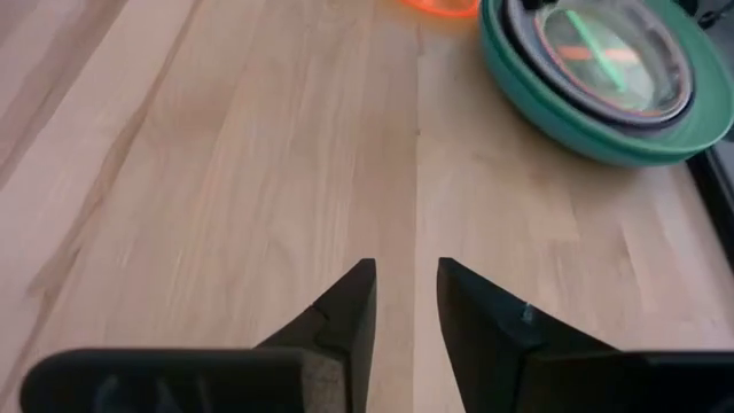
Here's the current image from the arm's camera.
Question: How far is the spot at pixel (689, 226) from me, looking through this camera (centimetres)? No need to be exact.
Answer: The camera is 33 cm from the spot at pixel (689, 226).

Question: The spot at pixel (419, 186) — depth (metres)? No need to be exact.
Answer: I'd estimate 0.27 m.

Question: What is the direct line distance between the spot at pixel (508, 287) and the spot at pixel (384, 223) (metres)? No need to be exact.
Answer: 0.09 m

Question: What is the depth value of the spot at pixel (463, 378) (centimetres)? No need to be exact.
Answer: The camera is 8 cm from the spot at pixel (463, 378).

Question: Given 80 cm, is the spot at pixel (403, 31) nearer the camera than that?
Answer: yep

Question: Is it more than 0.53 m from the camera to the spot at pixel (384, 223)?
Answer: nope

